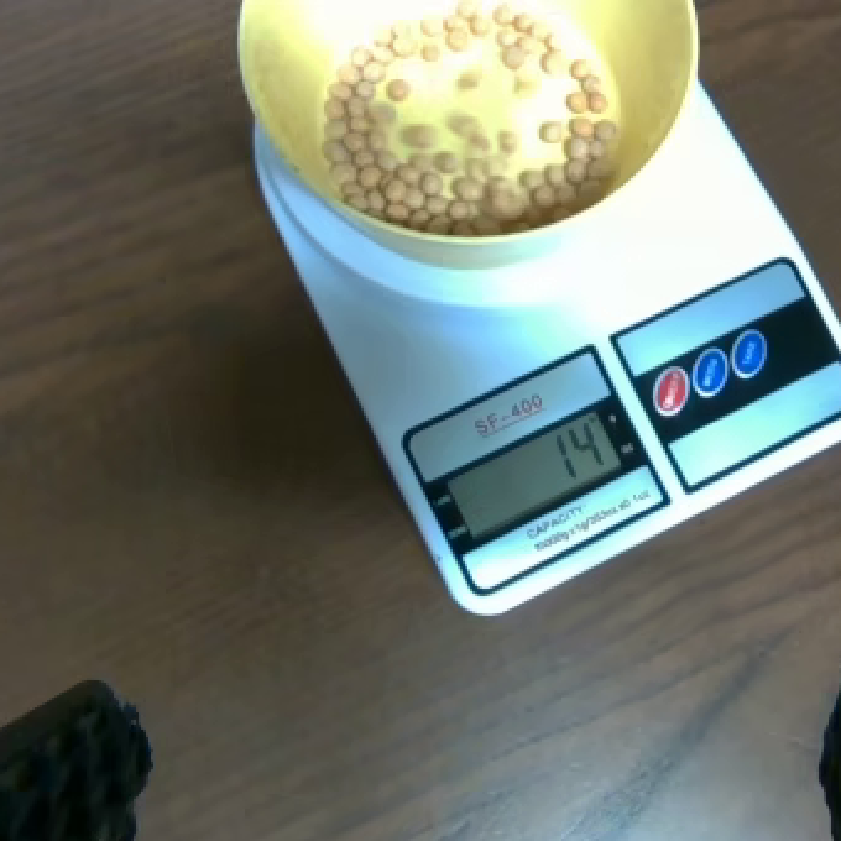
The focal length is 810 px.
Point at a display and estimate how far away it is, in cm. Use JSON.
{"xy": [567, 458], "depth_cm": 24.9}
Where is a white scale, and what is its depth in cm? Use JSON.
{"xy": [584, 411], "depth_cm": 25.2}
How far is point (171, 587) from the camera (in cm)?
25.4
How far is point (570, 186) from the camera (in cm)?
23.5
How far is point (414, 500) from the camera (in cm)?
24.4
